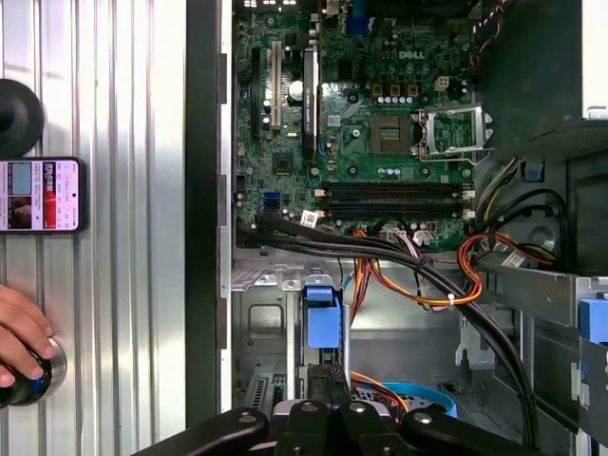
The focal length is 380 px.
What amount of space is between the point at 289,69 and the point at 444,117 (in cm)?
16.6

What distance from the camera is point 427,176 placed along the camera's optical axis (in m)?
0.387

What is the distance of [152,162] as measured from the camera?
1.309 feet

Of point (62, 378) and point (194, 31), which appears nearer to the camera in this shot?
point (194, 31)

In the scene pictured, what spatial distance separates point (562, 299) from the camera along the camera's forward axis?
0.838ft

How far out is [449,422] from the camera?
0.357ft

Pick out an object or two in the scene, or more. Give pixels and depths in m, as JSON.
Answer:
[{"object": "phone", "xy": [41, 196], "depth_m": 0.383}, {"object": "disk", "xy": [323, 317], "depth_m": 0.244}]

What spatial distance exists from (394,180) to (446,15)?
0.157 metres

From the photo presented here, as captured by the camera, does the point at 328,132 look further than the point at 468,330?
Yes

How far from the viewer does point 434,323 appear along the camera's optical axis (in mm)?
404

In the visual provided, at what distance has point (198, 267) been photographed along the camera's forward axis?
0.226 meters

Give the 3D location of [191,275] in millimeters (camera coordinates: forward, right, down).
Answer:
(226, -68, 26)

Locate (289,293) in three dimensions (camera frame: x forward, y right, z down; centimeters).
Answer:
(24.6, -1.0, 4.0)

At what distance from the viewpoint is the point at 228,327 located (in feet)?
0.763

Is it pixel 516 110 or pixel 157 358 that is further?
pixel 157 358

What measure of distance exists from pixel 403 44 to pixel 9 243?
1.525 ft

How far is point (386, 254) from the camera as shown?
0.322 metres

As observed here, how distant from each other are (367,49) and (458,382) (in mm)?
365
